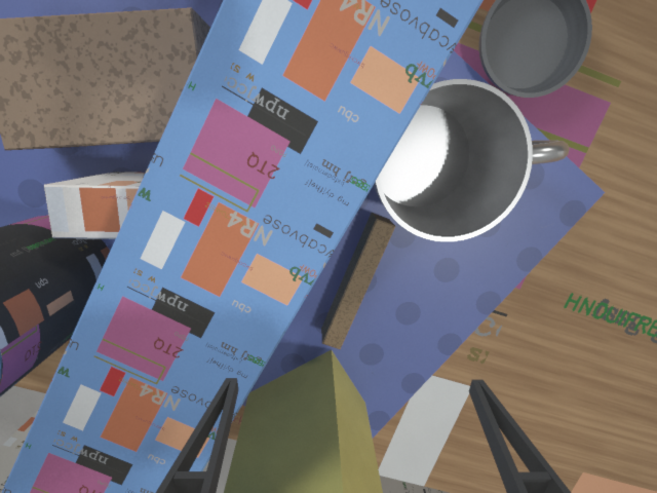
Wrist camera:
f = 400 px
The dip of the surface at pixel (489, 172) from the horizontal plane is 85 degrees.
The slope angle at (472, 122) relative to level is 84 degrees.
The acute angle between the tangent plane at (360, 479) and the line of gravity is 0 degrees.
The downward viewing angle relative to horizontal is 74 degrees.
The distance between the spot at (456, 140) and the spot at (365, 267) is 10 cm.
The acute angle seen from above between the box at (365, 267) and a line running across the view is 68 degrees.
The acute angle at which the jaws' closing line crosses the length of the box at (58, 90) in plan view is 4 degrees.
